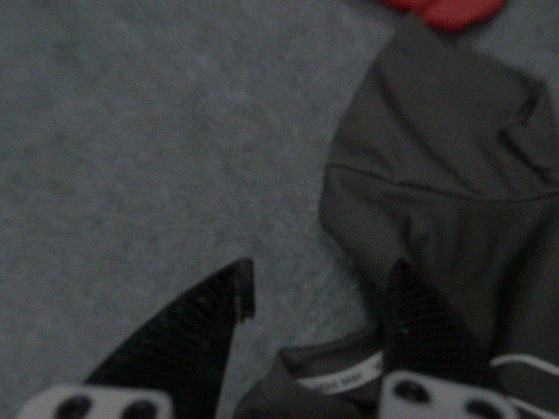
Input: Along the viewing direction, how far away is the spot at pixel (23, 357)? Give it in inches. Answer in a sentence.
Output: It's roughly 8.5 in from the lens.
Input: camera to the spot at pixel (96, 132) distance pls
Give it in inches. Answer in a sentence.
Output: The camera is 8.8 in from the spot at pixel (96, 132).
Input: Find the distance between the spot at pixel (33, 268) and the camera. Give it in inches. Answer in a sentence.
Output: That's 8.6 in.
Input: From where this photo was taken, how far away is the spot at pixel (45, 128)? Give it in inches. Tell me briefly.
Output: 9.2 in, roughly.
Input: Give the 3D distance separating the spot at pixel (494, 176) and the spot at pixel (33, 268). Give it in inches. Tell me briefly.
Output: About 9.9 in apart.
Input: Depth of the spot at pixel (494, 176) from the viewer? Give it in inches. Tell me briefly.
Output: Estimated at 8.2 in.
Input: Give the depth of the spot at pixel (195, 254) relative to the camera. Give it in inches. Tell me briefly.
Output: 8.5 in, roughly.
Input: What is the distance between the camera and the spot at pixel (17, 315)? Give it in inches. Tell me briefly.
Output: Around 8.5 in.
